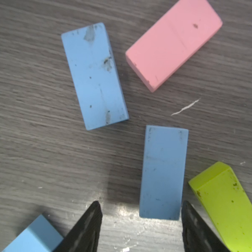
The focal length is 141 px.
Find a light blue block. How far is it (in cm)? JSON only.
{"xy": [163, 172], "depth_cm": 9.5}
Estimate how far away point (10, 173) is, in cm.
11.2
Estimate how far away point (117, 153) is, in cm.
11.1
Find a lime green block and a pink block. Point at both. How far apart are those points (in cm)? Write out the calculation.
Lime green block: at (230, 208), depth: about 9.6 cm
Pink block: at (173, 44), depth: about 8.9 cm
Offset in the image plane: about 10.8 cm
Depth offset = 9.6 - 8.9 = 0.7 cm
Straight-line distance = sqrt(offset in the image plane^2 + depth offset^2) = sqrt(10.8^2 + 0.7^2) = 10.8 cm
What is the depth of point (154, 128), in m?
0.091
